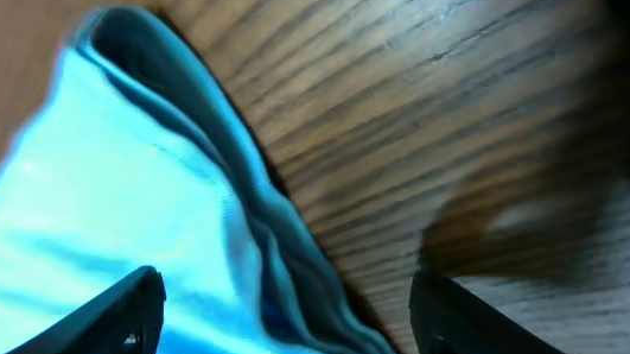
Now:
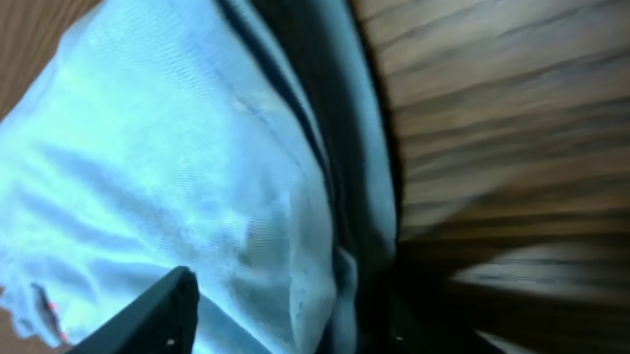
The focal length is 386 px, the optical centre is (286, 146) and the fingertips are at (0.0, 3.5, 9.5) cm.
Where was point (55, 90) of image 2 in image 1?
[9, 179]
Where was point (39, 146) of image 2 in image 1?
[0, 236]
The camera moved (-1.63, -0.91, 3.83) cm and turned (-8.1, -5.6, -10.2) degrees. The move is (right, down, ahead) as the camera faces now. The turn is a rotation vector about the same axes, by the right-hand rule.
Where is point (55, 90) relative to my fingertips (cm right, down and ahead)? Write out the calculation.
Same point in image 1: (9, 179)
Lens distortion: small
Corrected for the turn = (9, 179) rotated by (8.1, 5.6, 10.2) degrees = (64, 81)
Shift in x = 64 - 55 = 9 px, too small to triangulate
Depth ≈ 15.4 cm
Right of the camera = (x - centre x) × depth / focal length = (55 - 286) × 15.4 / 386 = -9.2 cm
Down from the camera = (y - centre y) × depth / focal length = (90 - 146) × 15.4 / 386 = -2.2 cm
From the fingertips = (right, down, depth) - fingertips = (-9.2, -2.2, 15.4) - (0.0, 3.5, 9.5) = (-9.2, -5.7, 5.9) cm
Between the fingers? no
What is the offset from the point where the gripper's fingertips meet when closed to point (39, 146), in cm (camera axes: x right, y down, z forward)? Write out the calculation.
Same point in image 1: (0, 236)
Lens distortion: small, but the shift is too small to rely on once the turn is undone
Depth ≈ 18.8 cm
Right of the camera = (x - centre x) × depth / focal length = (39 - 286) × 18.8 / 386 = -12.0 cm
Down from the camera = (y - centre y) × depth / focal length = (146 - 146) × 18.8 / 386 = 0.0 cm
From the fingertips = (right, down, depth) - fingertips = (-12.0, 0.0, 18.8) - (0.0, 3.5, 9.5) = (-12.0, -3.5, 9.3) cm
Between the fingers? no
